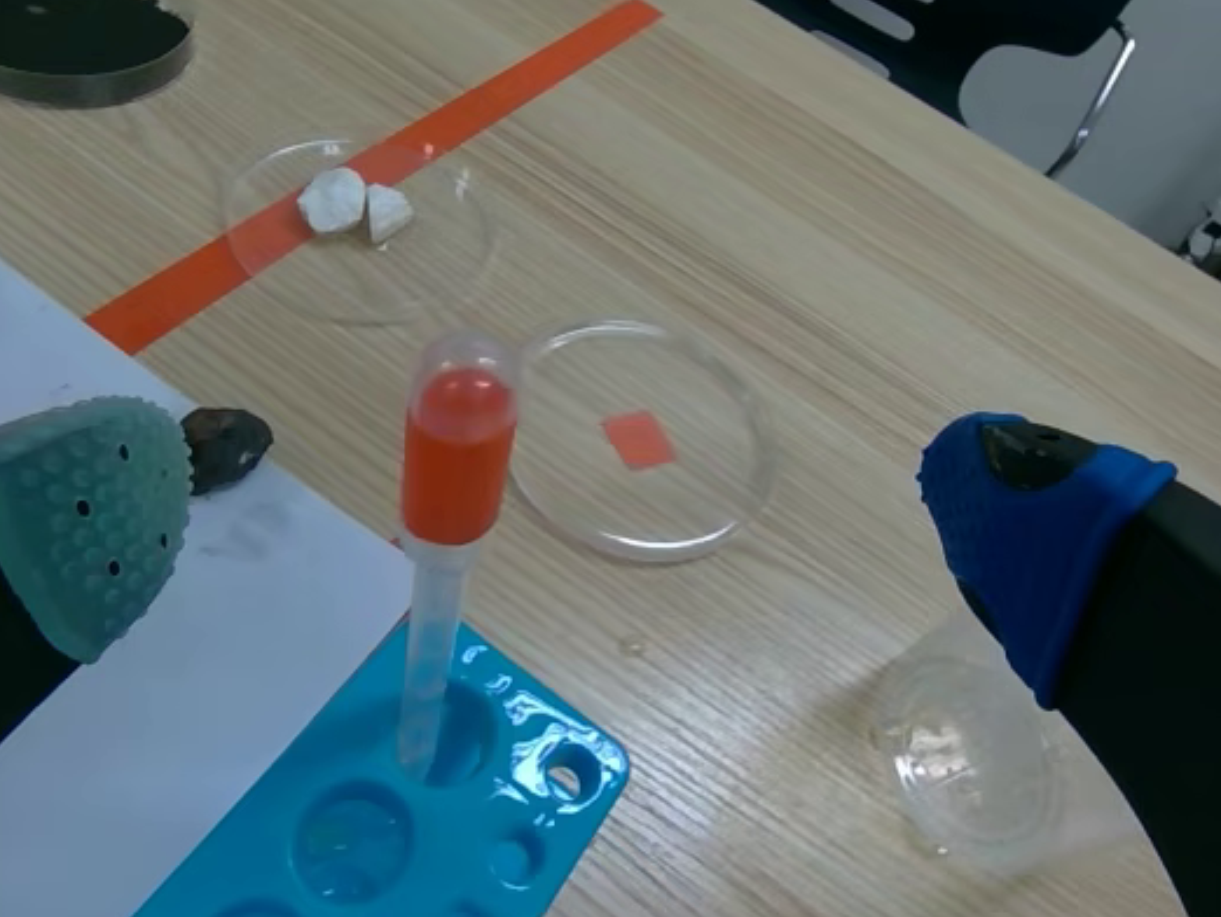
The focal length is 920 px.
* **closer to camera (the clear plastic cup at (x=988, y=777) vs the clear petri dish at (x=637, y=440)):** the clear plastic cup
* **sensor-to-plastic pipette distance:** 9.7 centimetres
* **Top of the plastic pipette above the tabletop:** 16.0 centimetres
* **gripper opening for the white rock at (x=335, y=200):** 2.2 centimetres
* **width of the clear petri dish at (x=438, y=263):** 9.0 centimetres
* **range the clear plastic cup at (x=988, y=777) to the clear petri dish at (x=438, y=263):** 24.1 centimetres
